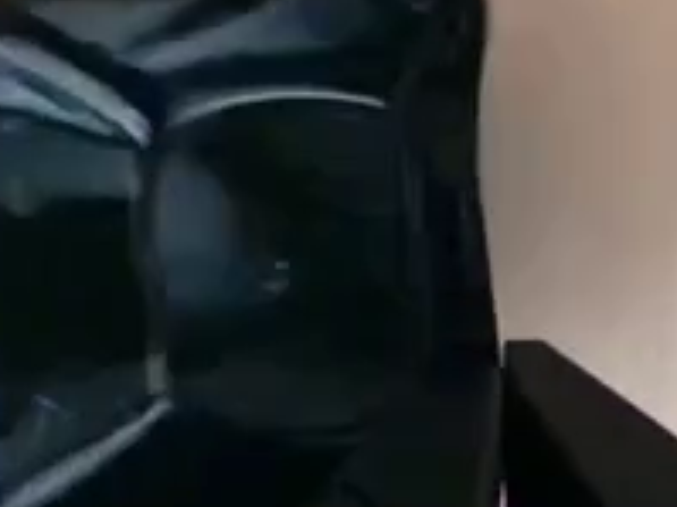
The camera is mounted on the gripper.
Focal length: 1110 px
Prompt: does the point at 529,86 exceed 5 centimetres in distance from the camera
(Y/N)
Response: Y.

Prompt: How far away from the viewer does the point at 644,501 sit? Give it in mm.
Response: 70 millimetres.

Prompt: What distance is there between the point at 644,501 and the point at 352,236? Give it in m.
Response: 0.053 metres.

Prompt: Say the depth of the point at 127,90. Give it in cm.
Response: 11.7 centimetres.

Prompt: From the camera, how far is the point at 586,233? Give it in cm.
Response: 12.7 centimetres.

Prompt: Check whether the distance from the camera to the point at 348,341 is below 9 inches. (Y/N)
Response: Y.

